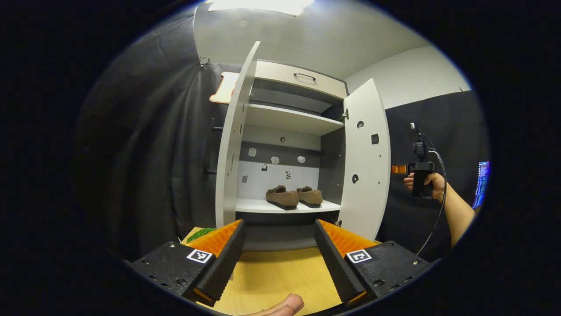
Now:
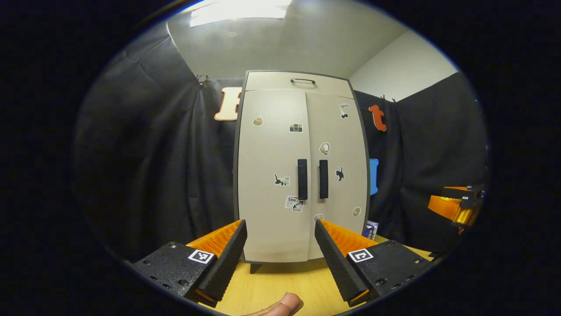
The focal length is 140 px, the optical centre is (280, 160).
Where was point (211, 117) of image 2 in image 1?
[206, 98]
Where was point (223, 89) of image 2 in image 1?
[223, 73]
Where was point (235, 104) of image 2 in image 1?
[231, 89]
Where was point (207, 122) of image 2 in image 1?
[201, 103]
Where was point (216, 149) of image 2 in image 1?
[205, 131]
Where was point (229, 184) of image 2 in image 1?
[214, 167]
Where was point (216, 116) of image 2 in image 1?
[211, 98]
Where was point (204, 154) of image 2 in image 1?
[193, 134]
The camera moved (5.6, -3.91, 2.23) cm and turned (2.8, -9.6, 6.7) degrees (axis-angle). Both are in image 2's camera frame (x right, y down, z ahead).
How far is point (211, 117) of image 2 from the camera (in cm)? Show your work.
In image 1: (206, 98)
Lens distortion: too large to triangulate
Depth ≈ 79.5 cm
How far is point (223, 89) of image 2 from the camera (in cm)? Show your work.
In image 1: (223, 73)
Lens distortion: too large to triangulate
Depth ≈ 81.6 cm
